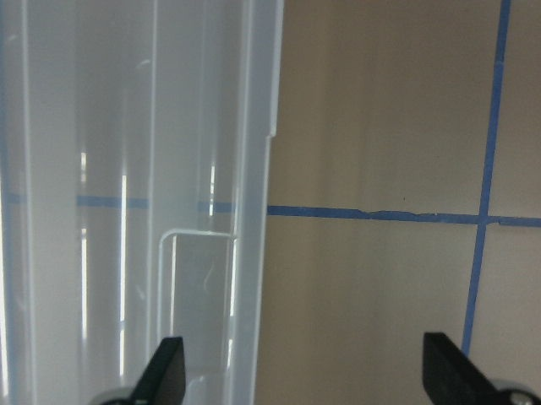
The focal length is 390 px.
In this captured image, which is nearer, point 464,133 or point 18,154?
point 18,154

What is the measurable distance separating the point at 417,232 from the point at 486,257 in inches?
3.35

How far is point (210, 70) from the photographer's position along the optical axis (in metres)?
0.372

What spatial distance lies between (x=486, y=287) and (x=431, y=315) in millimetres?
68

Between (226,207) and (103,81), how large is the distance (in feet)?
0.540

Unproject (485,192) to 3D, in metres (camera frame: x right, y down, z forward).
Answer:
(0.222, -0.007, 0.413)

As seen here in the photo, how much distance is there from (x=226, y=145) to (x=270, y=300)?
6.58 inches

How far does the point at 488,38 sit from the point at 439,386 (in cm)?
37.7

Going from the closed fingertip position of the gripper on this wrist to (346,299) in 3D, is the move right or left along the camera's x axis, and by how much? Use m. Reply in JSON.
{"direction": "right", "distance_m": 0.064}

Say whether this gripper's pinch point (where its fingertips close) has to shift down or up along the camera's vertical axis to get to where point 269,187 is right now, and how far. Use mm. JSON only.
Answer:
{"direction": "up", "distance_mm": 72}

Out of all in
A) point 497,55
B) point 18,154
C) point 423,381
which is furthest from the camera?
point 497,55

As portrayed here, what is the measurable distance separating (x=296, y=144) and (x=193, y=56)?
0.422ft

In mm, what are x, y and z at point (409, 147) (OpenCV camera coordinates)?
(137, -54, 399)

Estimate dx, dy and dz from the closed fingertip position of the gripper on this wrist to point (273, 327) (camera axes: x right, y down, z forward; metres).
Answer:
(-0.013, 0.076, 0.254)

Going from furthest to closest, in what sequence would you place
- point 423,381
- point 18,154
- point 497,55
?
point 497,55 → point 18,154 → point 423,381

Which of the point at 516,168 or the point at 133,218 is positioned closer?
the point at 133,218

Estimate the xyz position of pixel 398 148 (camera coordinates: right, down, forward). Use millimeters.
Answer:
(125, -52, 398)

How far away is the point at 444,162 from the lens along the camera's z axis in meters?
0.404

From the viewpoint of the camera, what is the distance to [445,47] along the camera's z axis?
1.271 ft

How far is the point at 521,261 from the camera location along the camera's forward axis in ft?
1.403

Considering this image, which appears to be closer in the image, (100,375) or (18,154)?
(18,154)

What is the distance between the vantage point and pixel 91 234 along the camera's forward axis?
0.384m

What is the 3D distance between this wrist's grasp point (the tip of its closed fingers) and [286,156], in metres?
0.252

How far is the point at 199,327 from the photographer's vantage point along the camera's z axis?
40.7 centimetres

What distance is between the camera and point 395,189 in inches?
15.90

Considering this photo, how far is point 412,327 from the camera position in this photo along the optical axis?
1.403 ft

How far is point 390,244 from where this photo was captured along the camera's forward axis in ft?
1.351
